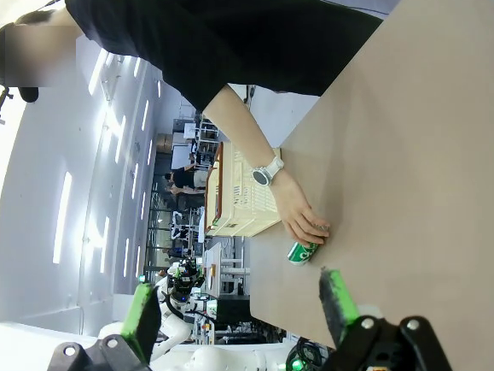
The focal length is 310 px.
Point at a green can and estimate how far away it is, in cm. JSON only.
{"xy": [299, 256], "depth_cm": 72.6}
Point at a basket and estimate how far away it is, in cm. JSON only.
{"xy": [240, 205], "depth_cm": 94.6}
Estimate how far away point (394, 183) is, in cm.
46.3
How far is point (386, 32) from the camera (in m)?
0.479
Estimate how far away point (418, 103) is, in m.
0.409
